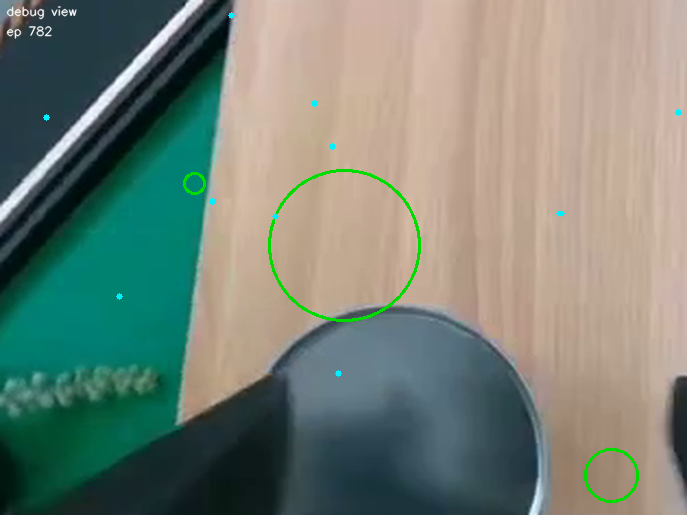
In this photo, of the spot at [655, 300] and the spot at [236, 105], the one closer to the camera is the spot at [655, 300].
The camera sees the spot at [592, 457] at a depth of 23.6 centimetres.
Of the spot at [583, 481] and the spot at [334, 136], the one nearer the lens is the spot at [583, 481].
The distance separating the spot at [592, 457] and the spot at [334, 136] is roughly 15.2 centimetres.
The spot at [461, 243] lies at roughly 25.9 centimetres from the camera.
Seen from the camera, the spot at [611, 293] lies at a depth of 24.5 centimetres.
